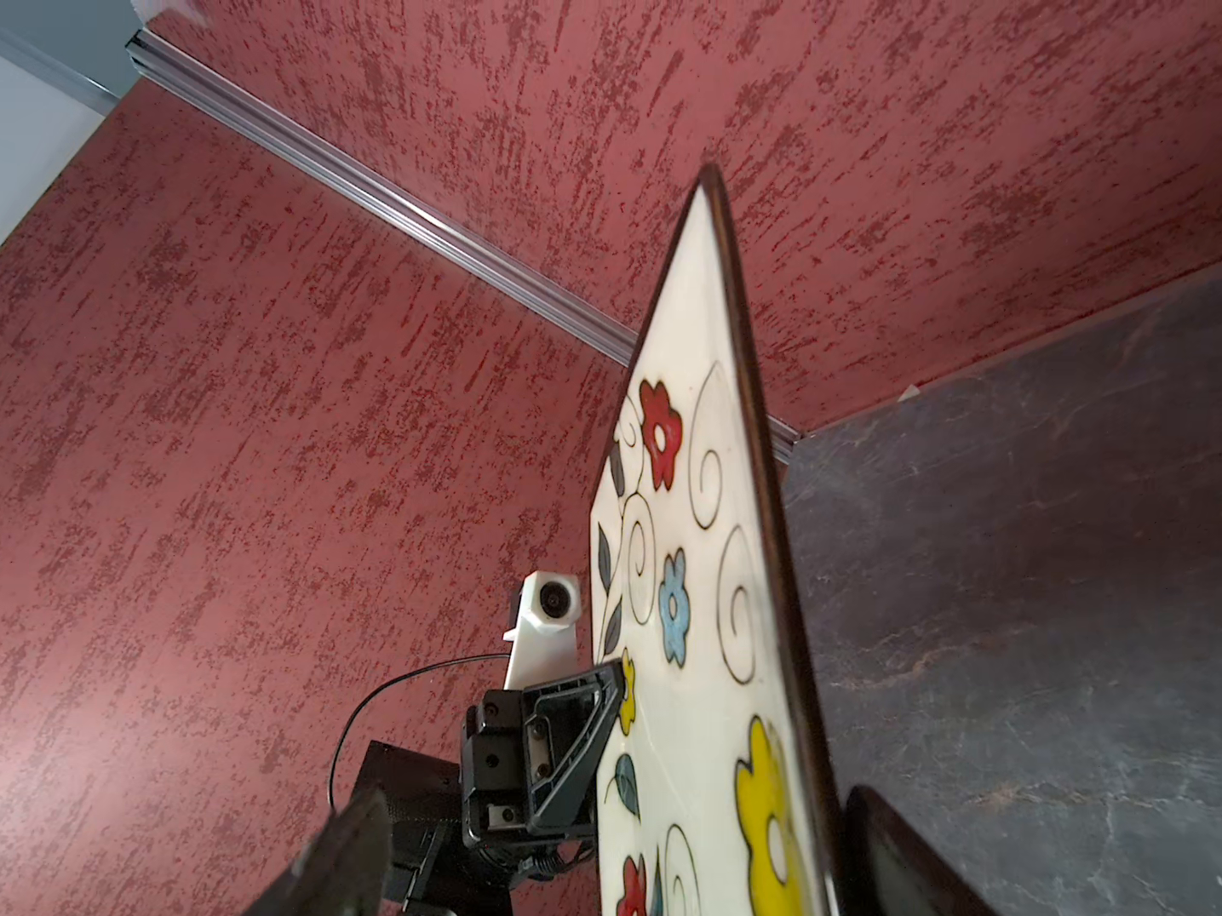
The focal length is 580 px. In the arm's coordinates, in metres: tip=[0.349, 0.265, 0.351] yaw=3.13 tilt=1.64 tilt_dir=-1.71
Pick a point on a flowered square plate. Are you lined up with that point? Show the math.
Flowered square plate: at (720, 810)
Where the gripper would land if lowered straight down: (777, 906)
Offset right in the picture ≈ -0.010 m
Offset up in the picture ≈ 0.031 m
Picture right, in the arm's axes = (cos(yaw), sin(yaw)) = (cos(3.13), sin(3.13)) = (-1.000, 0.012)
Picture up, in the arm's axes = (-sin(yaw), cos(yaw)) = (-0.012, -1.000)
Move = offset right * picture right + offset up * picture up = -0.010 * (-1.000, 0.012) + 0.031 * (-0.012, -1.000) = (0.010, -0.031) m
New position = tip + move = (0.349, 0.265) + (0.010, -0.031) = (0.359, 0.234) m
Distance to move = sqrt(0.010^2 + (-0.031)^2) = 0.033 m
Lined up (within 0.02 m)? 0.033 >= 0.02, so no
